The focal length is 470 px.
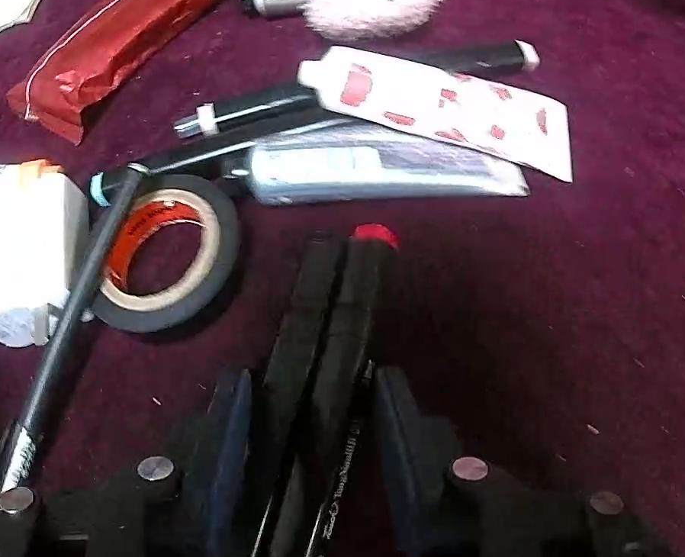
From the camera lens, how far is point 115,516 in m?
0.062

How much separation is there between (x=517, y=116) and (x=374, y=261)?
0.331 feet

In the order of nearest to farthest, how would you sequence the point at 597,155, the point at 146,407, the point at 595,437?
the point at 595,437 → the point at 146,407 → the point at 597,155

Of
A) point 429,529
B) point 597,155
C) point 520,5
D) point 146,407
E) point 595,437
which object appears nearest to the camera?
point 429,529

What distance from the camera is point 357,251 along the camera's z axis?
0.481ft

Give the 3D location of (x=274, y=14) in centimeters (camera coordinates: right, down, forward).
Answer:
(-3.8, -15.7, 24.5)

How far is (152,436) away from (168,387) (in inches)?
0.75

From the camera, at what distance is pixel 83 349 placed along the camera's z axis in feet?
0.553

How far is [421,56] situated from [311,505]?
7.58 inches

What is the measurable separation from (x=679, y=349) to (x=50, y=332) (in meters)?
0.249

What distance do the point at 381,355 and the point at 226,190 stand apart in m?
0.090

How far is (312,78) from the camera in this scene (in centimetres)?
17.8

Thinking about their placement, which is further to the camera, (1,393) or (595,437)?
(1,393)

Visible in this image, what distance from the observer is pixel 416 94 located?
7.08 inches

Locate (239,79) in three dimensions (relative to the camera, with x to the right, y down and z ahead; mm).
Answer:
(-54, -105, 228)

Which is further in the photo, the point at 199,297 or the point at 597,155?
the point at 597,155

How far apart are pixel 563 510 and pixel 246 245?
14.7 cm

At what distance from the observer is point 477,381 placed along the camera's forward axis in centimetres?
14.9

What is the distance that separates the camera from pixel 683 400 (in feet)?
0.443

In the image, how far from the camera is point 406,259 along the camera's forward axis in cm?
17.2

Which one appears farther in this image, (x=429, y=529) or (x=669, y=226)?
(x=669, y=226)

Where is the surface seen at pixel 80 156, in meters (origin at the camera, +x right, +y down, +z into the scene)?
(-0.141, -0.066, 0.218)

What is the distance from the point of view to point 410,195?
0.181 metres
